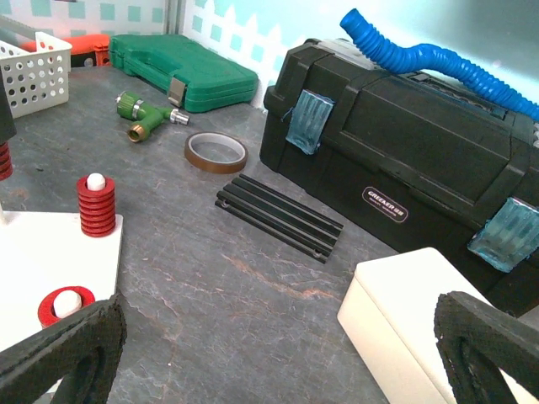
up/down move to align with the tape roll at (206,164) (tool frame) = 8.2 cm down
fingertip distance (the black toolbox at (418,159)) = 32.9 cm
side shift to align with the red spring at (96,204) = 14.3 cm to the left
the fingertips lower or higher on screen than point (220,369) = higher
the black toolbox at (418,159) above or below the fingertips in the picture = above
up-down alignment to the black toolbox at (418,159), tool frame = 4.5 cm down
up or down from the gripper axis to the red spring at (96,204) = down
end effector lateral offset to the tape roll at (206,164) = 8.2 cm to the left
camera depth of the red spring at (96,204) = 28.4 cm
